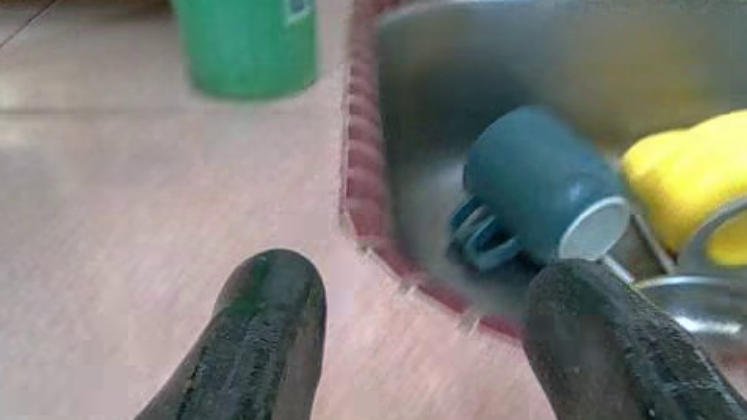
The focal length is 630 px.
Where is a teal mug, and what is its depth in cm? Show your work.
Location: (547, 201)
Edges: (469, 192), (617, 177)
Span in the image = sqrt((617 - 469)**2 + (192 - 177)**2) = 149 px
Physical span ~ 9.5 cm
Distance from the camera = focal length * physical span / span in the image = 630 * 9.5 / 149 = 40.2 cm
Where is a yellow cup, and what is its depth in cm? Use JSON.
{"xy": [739, 154], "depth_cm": 36.6}
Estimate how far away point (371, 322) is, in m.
0.164
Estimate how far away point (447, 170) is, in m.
0.449
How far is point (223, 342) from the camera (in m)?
0.074
